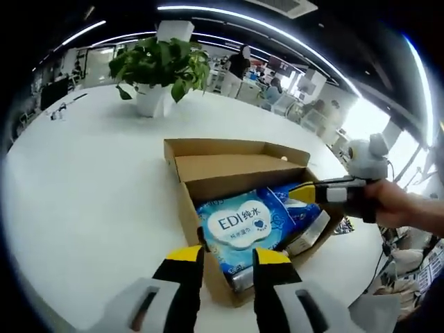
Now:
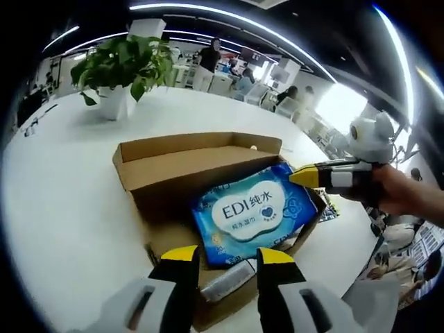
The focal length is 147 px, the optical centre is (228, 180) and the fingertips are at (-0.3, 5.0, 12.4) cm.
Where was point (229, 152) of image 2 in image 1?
[263, 160]
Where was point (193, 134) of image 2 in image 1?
[231, 140]
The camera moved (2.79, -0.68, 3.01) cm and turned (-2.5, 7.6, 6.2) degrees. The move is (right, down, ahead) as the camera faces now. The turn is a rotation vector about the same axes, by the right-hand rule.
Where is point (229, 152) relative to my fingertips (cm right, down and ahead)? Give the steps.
Match in image 1: (263, 160)
Lens distortion: too large to triangulate
Estimated depth ≈ 31.4 cm
Right of the camera = (x − centre x) × depth ÷ focal length = (229 − 228) × 31.4 ÷ 147 = 0.2 cm
Down from the camera = (y − centre y) × depth ÷ focal length = (152 − 180) × 31.4 ÷ 147 = -6.0 cm
Offset = (right, down, depth) − fingertips = (0.2, -6.0, 31.4) − (-0.3, 5.0, 12.4) = (0.5, -11.0, 19.0) cm
Between the fingers? no
